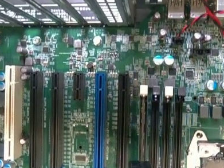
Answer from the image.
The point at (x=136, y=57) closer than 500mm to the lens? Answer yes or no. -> Yes.
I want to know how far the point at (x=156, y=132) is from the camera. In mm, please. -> 200mm.
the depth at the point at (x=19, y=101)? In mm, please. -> 213mm.
